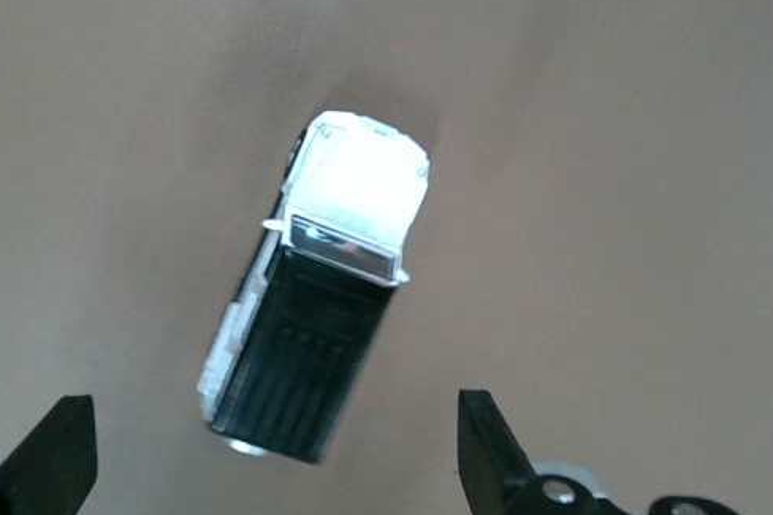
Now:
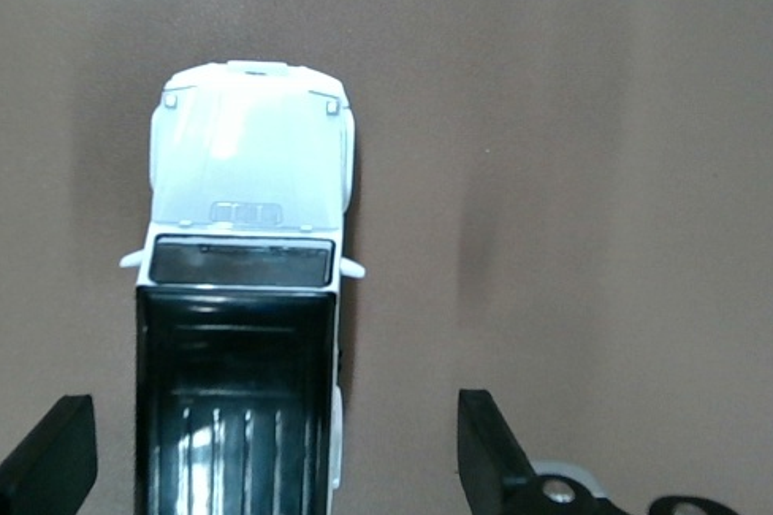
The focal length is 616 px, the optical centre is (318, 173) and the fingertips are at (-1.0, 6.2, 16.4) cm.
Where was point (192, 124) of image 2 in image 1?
[335, 151]
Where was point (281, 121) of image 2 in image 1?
[388, 170]
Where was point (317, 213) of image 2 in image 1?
[391, 234]
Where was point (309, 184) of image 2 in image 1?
[391, 215]
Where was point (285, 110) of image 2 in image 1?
[393, 164]
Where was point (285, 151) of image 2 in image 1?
[385, 189]
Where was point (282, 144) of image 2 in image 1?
[384, 185]
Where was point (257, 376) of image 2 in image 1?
[336, 320]
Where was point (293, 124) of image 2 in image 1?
[395, 174]
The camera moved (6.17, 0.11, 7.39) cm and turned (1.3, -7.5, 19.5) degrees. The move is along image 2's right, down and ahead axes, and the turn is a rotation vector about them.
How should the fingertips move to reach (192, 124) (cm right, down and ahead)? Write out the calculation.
In image 1: (335, 151)
Lens distortion: small
With the camera's turn undone = (335, 151) rotated by (-1.3, 7.5, -19.5) degrees = (409, 146)
Shift in x = 409 - 192 = 217 px
Pixels from centre = 409 - 318 = 91 px
Depth = (focal length × move right - pixels from centre × move ahead) / shift = (616 × 6.17 - 91 × 7.39) / 217 = (3800.72 - 672.49) / 217 = 3128.23 / 217 = 14.4 cm
Right of the camera = (x - centre x) × depth / focal length = (192 - 318) × 14.4 / 616 = -2.9 cm
Down from the camera = (y - centre y) × depth / focal length = (124 - 173) × 14.4 / 616 = -1.1 cm
From the fingertips = (right, down, depth) - fingertips = (-2.9, -1.1, 14.4) - (-1.0, 6.2, 16.4) = (-1.9, -7.3, -2.0) cm
Between the fingers? no
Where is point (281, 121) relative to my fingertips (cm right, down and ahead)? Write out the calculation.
In image 1: (388, 170)
Lens distortion: small
With the camera's turn undone = (388, 170) rotated by (-1.3, 7.5, -19.5) degrees = (467, 146)
Shift in x = 467 - 281 = 186 px
Pixels from centre = 467 - 318 = 149 px
Depth = (focal length × move right - pixels from centre × move ahead) / shift = (616 × 6.17 - 149 × 7.39) / 186 = (3800.72 - 1101.11) / 186 = 2699.61 / 186 = 14.5 cm
Right of the camera = (x - centre x) × depth / focal length = (281 - 318) × 14.5 / 616 = -0.9 cm
Down from the camera = (y - centre y) × depth / focal length = (121 - 173) × 14.5 / 616 = -1.2 cm
From the fingertips = (right, down, depth) - fingertips = (-0.9, -1.2, 14.5) - (-1.0, 6.2, 16.4) = (0.1, -7.4, -1.9) cm
Between the fingers? no
